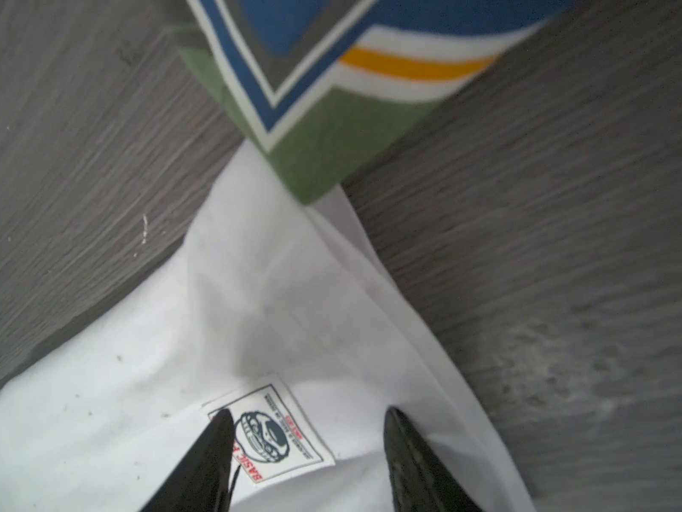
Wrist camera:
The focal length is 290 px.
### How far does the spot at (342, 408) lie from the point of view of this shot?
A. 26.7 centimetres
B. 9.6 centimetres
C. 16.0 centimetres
B

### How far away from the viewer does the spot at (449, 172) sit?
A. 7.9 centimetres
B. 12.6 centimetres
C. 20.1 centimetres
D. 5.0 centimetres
A

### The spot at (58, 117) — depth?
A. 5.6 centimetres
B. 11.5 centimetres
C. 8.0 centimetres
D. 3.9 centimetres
B

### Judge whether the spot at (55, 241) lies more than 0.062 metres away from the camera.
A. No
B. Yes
B

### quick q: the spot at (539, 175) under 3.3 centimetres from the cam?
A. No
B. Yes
A

